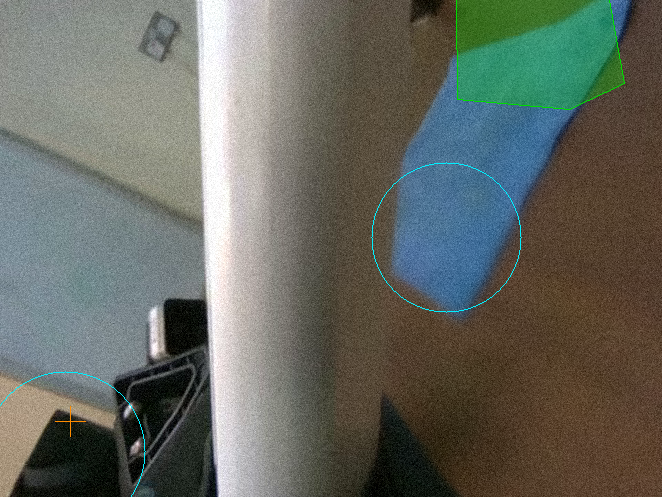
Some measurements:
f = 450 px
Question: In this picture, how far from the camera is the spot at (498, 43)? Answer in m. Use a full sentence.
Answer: The spot at (498, 43) appears at a camera distance of 0.569 m.

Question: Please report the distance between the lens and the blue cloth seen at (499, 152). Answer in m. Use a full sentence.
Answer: The blue cloth seen at (499, 152) is at a depth of 0.471 m.

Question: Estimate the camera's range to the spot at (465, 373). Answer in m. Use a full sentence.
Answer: The distance from the camera to the spot at (465, 373) is 0.385 m.

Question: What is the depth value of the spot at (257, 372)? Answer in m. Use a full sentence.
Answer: In camera coordinates, the spot at (257, 372) has a depth of 0.062 m.

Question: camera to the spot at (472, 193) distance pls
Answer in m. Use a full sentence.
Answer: From the viewpoint of this photo, the spot at (472, 193) is 0.482 m away.

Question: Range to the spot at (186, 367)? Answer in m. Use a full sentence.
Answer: By my estimate, the spot at (186, 367) is 0.226 m from the camera.

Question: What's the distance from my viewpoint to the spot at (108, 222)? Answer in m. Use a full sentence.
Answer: The estimated depth of the spot at (108, 222) from the camera is 1.392 m.

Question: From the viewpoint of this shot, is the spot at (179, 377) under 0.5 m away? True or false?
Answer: true

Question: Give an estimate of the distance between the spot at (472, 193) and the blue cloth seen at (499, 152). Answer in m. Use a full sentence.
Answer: Going straight from the spot at (472, 193) to the blue cloth seen at (499, 152) covers 0.048 m.

